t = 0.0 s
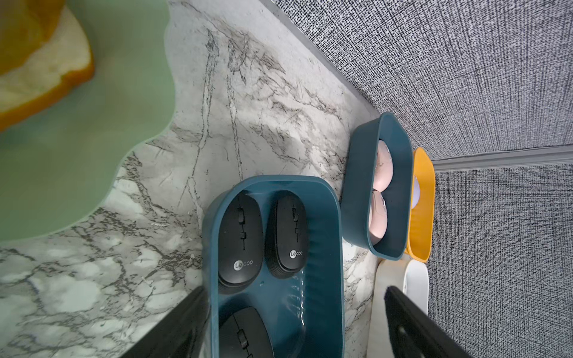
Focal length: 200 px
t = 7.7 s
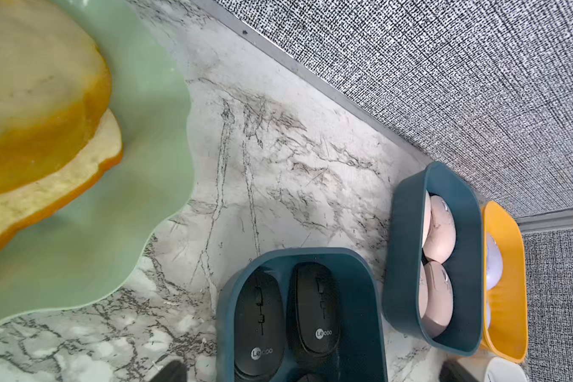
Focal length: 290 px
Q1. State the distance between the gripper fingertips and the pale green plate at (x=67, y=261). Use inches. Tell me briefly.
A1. 7.0 inches in a straight line.

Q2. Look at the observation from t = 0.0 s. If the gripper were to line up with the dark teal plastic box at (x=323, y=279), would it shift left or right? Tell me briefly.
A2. Right, no doubt.

